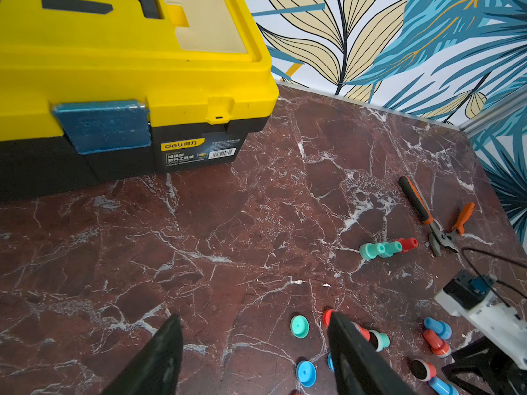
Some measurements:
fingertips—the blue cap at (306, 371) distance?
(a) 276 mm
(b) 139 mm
a
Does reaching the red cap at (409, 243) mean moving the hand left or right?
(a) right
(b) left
a
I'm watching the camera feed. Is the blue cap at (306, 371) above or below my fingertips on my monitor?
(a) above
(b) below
b
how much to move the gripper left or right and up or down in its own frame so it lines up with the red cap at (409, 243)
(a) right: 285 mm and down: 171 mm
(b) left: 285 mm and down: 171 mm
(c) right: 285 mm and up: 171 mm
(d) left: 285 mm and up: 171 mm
a
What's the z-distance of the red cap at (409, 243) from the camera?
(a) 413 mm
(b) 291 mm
a
